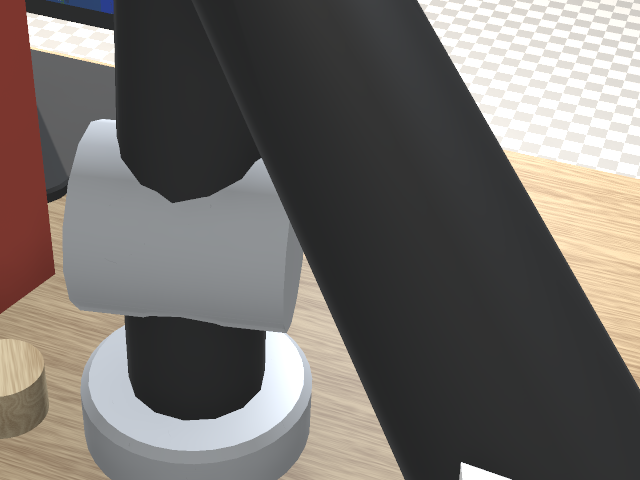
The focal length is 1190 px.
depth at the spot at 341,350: 632 mm
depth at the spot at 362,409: 597 mm
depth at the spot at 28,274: 654 mm
